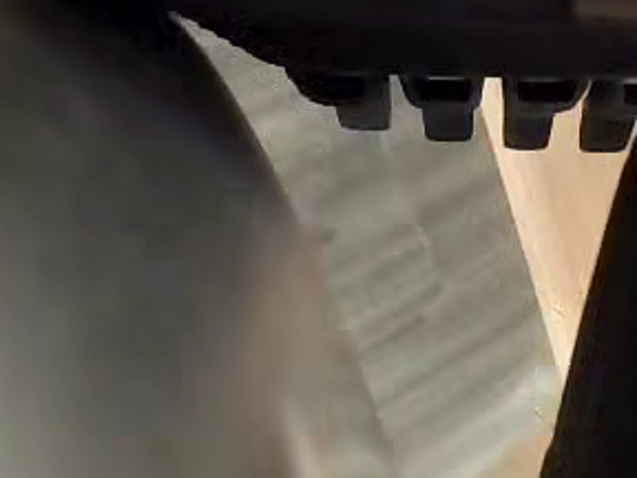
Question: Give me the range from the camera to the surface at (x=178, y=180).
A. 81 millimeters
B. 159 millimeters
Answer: A

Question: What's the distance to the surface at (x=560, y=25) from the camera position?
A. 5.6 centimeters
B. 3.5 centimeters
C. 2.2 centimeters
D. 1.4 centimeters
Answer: A

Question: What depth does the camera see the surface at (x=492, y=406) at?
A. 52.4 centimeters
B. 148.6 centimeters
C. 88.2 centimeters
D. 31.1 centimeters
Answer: C

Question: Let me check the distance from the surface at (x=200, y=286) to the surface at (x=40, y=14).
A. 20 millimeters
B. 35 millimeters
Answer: B

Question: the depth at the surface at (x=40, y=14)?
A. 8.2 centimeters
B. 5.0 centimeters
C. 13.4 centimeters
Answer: A

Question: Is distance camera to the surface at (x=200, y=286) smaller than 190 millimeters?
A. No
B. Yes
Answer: B

